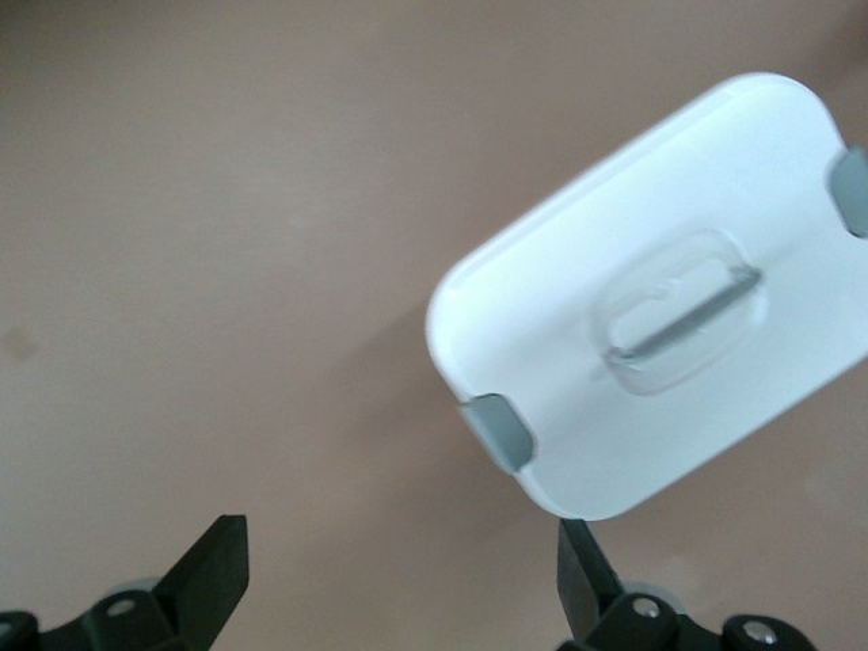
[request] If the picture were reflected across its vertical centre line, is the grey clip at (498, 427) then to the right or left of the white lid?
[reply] right
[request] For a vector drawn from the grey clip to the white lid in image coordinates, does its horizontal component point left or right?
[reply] right
